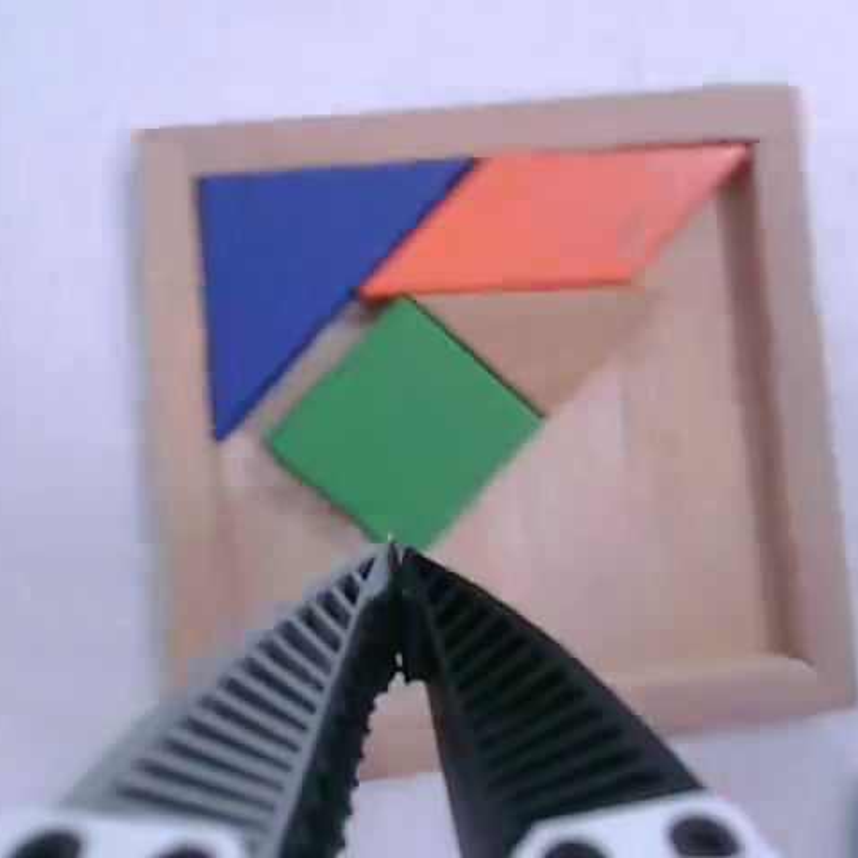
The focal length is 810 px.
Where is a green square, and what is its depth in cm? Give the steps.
Position in the image: (401, 420)
Edges: (335, 505), (473, 355)
Apparent size = √((473 - 335)² + (505 - 355)²) = 204 px
Real size ≈ 3.5 cm
Depth = focal length · real size / apparent size = 810 · 3.5 / 204 = 13.9 cm
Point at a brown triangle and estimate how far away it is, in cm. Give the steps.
Position in the image: (544, 329)
Edges: (535, 293), (540, 408)
Apparent size = √((540 - 535)² + (408 - 293)²) = 115 px
Real size ≈ 2.0 cm
Depth = focal length · real size / apparent size = 810 · 2.0 / 115 = 14.1 cm
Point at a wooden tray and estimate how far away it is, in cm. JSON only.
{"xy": [807, 449], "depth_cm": 14.0}
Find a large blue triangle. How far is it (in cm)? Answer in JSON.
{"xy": [294, 251], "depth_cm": 13.7}
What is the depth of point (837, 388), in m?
0.141
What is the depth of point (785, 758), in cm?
14.5
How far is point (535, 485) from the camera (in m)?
0.140
